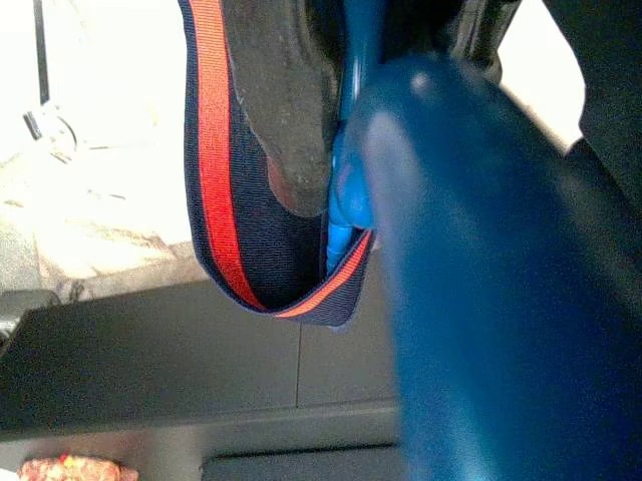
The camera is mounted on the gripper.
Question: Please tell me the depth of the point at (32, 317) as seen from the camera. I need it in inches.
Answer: 38.4 inches

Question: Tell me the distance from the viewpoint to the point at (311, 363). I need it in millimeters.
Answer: 690 millimeters

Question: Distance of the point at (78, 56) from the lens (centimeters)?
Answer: 75.6 centimeters

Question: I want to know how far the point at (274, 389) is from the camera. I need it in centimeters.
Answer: 67.9 centimeters

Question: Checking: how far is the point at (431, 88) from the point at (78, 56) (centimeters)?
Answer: 91.0 centimeters

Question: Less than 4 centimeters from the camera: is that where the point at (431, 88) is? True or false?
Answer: false

